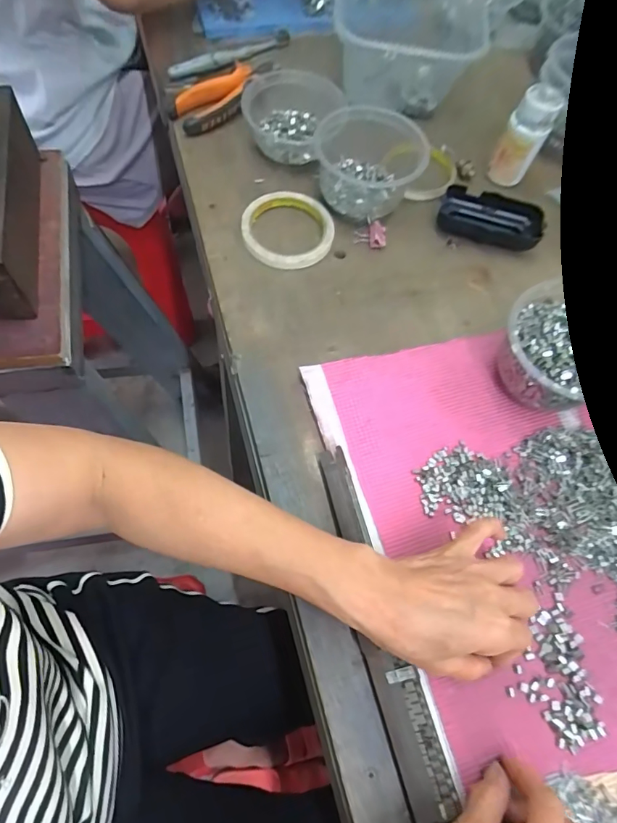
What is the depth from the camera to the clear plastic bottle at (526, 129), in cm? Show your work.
Opposite edges: (552, 87), (494, 183)
Physical span across the view ≈ 12.4 cm
Span in the image = √((552 − 494)² + (183 − 87)²) = 112 px
Focal length ≈ 450 px
Distance from the camera = focal length × physical span / span in the image = 450 × 12.4 / 112 = 49.8 cm
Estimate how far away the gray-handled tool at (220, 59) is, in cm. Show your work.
Opposite edges: (167, 76), (289, 38)
Physical span across the view ≈ 16.1 cm
Span in the image = √((289 − 167)² + (76 − 38)²) = 128 px
Distance from the camera = focal length × physical span / span in the image = 450 × 16.1 / 128 = 56.6 cm
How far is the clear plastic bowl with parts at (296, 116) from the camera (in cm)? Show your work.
Opposite edges: (240, 102), (344, 102)
Physical span across the view ≈ 11.8 cm
Span in the image = 344 − 240 = 104 px
Distance from the camera = focal length × physical span / span in the image = 450 × 11.8 / 104 = 51.1 cm
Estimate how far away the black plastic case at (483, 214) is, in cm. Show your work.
Opposite edges: (439, 208), (543, 231)
Physical span across the view ≈ 11.8 cm
Span in the image = √((543 − 439)² + (231 − 208)²) = 107 px
Distance from the camera = focal length × physical span / span in the image = 450 × 11.8 / 107 = 49.6 cm
